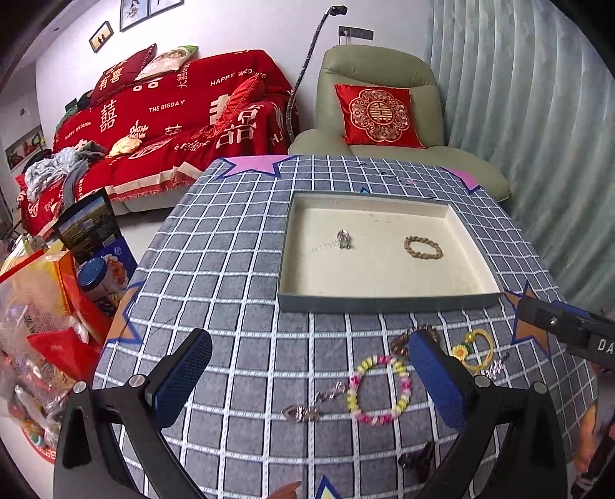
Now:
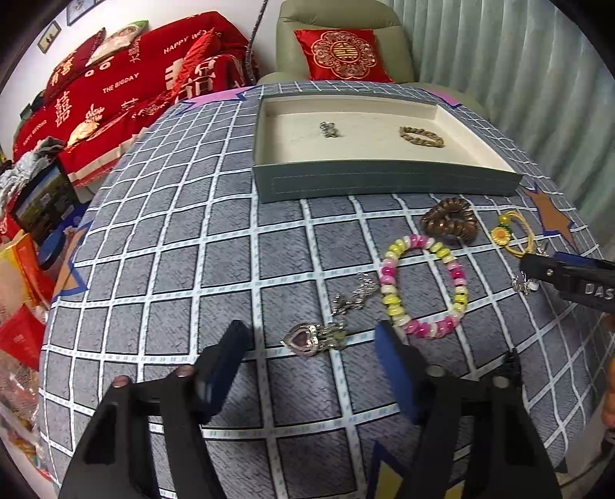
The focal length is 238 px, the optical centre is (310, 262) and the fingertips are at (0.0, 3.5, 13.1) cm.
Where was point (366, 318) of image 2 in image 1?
[334, 406]
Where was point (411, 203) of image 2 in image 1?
[391, 324]
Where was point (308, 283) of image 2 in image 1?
[303, 379]
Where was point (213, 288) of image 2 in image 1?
[243, 371]
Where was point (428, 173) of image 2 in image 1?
[408, 301]
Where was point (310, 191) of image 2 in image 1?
[316, 310]
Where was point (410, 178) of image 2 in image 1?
[393, 306]
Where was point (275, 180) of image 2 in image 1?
[292, 301]
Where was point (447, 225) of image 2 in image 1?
[408, 351]
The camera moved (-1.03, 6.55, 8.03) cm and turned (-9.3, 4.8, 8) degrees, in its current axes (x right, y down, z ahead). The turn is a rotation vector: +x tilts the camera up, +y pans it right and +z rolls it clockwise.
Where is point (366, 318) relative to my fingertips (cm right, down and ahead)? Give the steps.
In image 1: (334, 406)
Lens distortion: too large to triangulate
Estimated depth ≈ 12.8 cm
Right of the camera ≈ 3.2 cm
Down from the camera ≈ 3.1 cm
Offset = (right, down, depth) - fingertips = (3.2, 3.1, 12.8) - (0.0, 3.5, 13.1) = (3.2, -0.4, -0.3) cm
Would closing now pinch that exact spot? maybe
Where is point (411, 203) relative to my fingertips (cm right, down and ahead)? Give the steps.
In image 1: (391, 324)
Lens distortion: too large to triangulate
Estimated depth ≈ 18.2 cm
Right of the camera ≈ 8.5 cm
Down from the camera ≈ -5.0 cm
Offset = (right, down, depth) - fingertips = (8.5, -5.0, 18.2) - (0.0, 3.5, 13.1) = (8.5, -8.5, 5.1) cm
Would closing now pinch that exact spot? no
